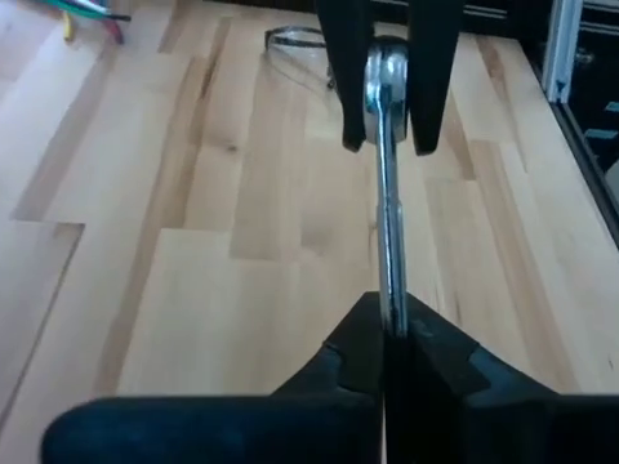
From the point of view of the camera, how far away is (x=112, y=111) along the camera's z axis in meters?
0.324

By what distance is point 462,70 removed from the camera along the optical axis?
397mm

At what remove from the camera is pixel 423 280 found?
0.845ft

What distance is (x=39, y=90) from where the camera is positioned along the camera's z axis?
33.2 cm

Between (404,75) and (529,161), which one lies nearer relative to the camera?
(404,75)

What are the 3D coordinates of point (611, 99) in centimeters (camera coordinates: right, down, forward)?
(37.5, -16.5, 48.1)

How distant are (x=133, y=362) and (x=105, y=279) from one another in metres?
0.054

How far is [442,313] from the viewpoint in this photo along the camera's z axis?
0.804ft

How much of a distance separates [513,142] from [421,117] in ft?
1.008

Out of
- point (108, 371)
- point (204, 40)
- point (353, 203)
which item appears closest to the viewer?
point (108, 371)

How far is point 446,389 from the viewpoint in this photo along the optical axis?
6.1 centimetres

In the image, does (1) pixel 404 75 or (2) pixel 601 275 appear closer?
(1) pixel 404 75

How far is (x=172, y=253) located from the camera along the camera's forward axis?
0.258 metres

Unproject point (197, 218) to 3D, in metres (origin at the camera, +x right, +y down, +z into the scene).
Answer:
(-0.070, -0.009, 0.274)

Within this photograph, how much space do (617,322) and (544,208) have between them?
0.095 meters

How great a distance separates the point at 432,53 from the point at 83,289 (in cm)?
23.0

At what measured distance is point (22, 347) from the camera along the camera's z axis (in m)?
0.221
